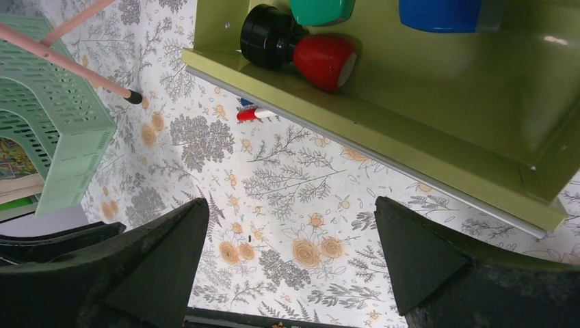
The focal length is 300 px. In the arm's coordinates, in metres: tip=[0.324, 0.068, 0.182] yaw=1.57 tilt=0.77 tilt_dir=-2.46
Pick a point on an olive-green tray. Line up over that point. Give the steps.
Olive-green tray: pixel (453, 106)
Spot straight below the gripper: (385, 139)
Offset right in the image ~ 0.061 m
Offset up in the image ~ 0.043 m
Image right, in the arm's axes = (cos(yaw), sin(yaw)) = (cos(1.57), sin(1.57)) = (0.001, 1.000)
Image up, in the arm's axes = (-sin(yaw), cos(yaw)) = (-1.000, 0.001)
Move = offset right * image right + offset up * image up = 0.061 * (0.001, 1.000) + 0.043 * (-1.000, 0.001) = (-0.043, 0.061) m
New position = tip + move = (0.324, 0.068) + (-0.043, 0.061) = (0.281, 0.129) m
Distance to move = sqrt((-0.043)**2 + 0.061**2) = 0.075 m
Lined up already (within 0.02 m)? 0.075 >= 0.02, so no
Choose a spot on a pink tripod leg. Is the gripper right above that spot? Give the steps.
Pink tripod leg: pixel (41, 48)
Spot straight below the gripper: (385, 139)
Offset right in the image ~ -0.338 m
Offset up in the image ~ 0.093 m
Image right, in the arm's axes = (cos(yaw), sin(yaw)) = (cos(1.57), sin(1.57)) = (0.001, 1.000)
Image up, in the arm's axes = (-sin(yaw), cos(yaw)) = (-1.000, 0.001)
Move = offset right * image right + offset up * image up = -0.338 * (0.001, 1.000) + 0.093 * (-1.000, 0.001) = (-0.093, -0.338) m
New position = tip + move = (0.324, 0.068) + (-0.093, -0.338) = (0.231, -0.270) m
Distance to move = sqrt((-0.093)**2 + (-0.338)**2) = 0.351 m
Lined up (within 0.02 m)? 0.351 >= 0.02, so no
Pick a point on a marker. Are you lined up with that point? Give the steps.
Marker: pixel (246, 114)
Spot straight below the gripper: (385, 139)
Offset right in the image ~ -0.167 m
Offset up in the image ~ 0.016 m
Image right, in the arm's axes = (cos(yaw), sin(yaw)) = (cos(1.57), sin(1.57)) = (0.001, 1.000)
Image up, in the arm's axes = (-sin(yaw), cos(yaw)) = (-1.000, 0.001)
Move = offset right * image right + offset up * image up = -0.167 * (0.001, 1.000) + 0.016 * (-1.000, 0.001) = (-0.016, -0.167) m
New position = tip + move = (0.324, 0.068) + (-0.016, -0.167) = (0.308, -0.099) m
Distance to move = sqrt((-0.016)**2 + (-0.167)**2) = 0.168 m
Lined up (within 0.02 m)? 0.168 >= 0.02, so no
